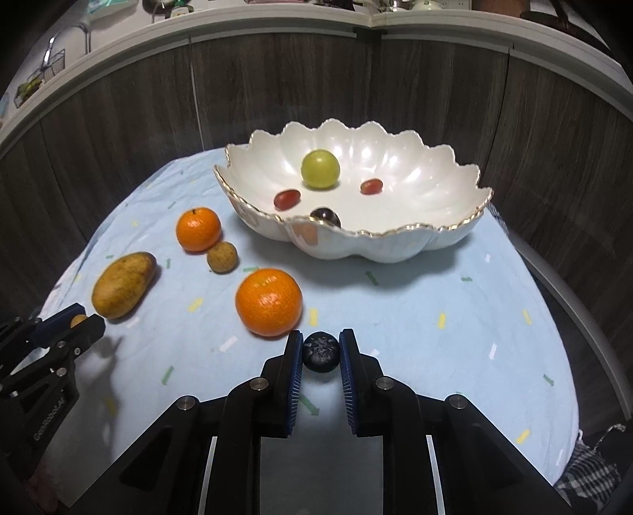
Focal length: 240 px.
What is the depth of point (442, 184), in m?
0.258
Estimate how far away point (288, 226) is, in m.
0.150
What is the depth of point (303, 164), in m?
0.266
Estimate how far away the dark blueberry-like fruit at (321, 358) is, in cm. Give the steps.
Actual size ≈ 2.1 cm
Opposite edges: (321, 331), (321, 373)
Size in pixels = 373 − 331 = 42 px
Depth = focal length × actual size / size in pixels = 240 × 2.1 / 42 = 12.0 cm
